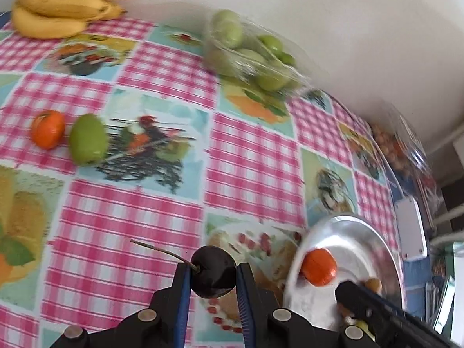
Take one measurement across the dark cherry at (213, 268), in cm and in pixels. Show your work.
Actual size ≈ 2.7 cm
Opposite edges: (212, 298), (214, 246)
Size in pixels = √((214 - 212)² + (298 - 246)²) = 52 px
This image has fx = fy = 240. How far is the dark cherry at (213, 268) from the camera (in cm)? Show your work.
Distance = focal length × actual size / size in pixels = 240 × 2.7 / 52 = 12.5 cm
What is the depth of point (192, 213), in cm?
21.9
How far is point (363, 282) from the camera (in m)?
0.269
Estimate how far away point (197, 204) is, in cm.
22.4
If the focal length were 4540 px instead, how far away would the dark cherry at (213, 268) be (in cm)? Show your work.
Distance = focal length × actual size / size in pixels = 4540 × 2.7 / 52 = 235.7 cm
